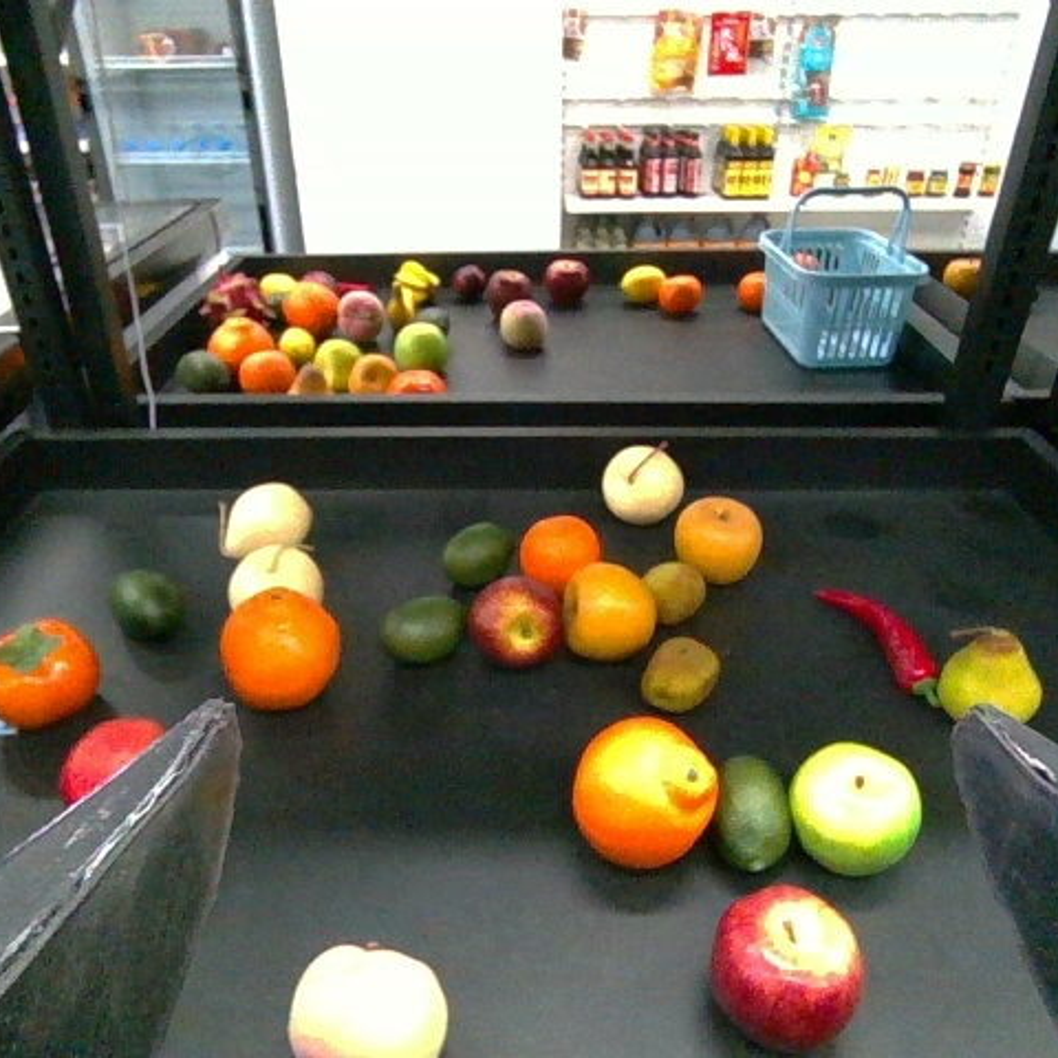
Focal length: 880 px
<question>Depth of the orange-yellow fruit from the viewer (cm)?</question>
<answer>55.3</answer>
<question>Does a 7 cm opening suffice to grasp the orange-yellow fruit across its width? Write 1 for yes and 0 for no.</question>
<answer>0</answer>
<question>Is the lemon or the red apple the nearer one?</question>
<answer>red apple</answer>
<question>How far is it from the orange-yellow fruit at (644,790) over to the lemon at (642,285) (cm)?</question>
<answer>131.3</answer>
